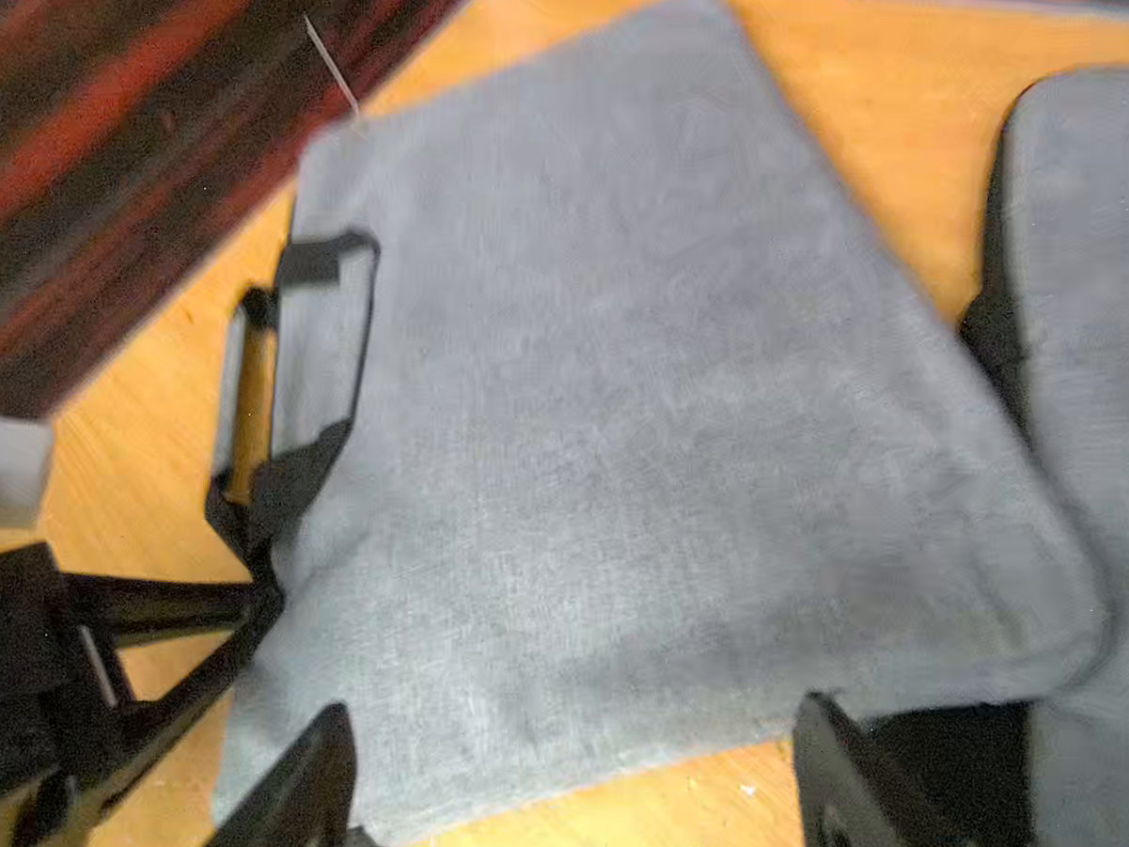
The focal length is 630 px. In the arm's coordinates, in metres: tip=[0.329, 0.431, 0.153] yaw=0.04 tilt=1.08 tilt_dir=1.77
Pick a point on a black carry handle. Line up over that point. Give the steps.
Black carry handle: pixel (263, 488)
Spot straight below the gripper: (671, 793)
Offset right in the image ~ -0.165 m
Offset up in the image ~ 0.108 m
Image right, in the arm's axes = (cos(yaw), sin(yaw)) = (cos(0.04), sin(0.04)) = (0.999, 0.040)
Image up, in the arm's axes = (-sin(yaw), cos(yaw)) = (-0.040, 0.999)
Move = offset right * image right + offset up * image up = -0.165 * (0.999, 0.040) + 0.108 * (-0.040, 0.999) = (-0.169, 0.101) m
Target = tip + move = (0.329, 0.431) + (-0.169, 0.101) = (0.160, 0.532) m
Length of the move = sqrt((-0.169)**2 + 0.101**2) = 0.197 m
Lined up before moving (within 0.02 m)? 0.197 >= 0.02, so no
